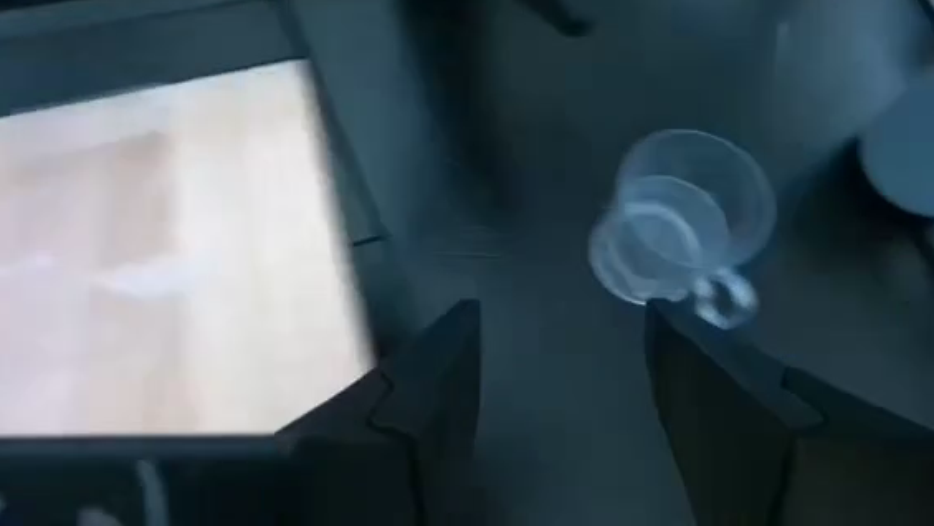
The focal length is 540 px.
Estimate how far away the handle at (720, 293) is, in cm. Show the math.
Actual span ≈ 3.4 cm
Endpoints: (711, 274), (736, 326)
Span in pixels = √((736 - 711)² + (326 - 274)²) = 58 px
Depth = focal length × actual span / span in pixels = 540 × 3.4 / 58 = 31.7 cm
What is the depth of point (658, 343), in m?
0.096
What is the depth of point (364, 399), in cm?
6.5
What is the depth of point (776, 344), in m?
0.316
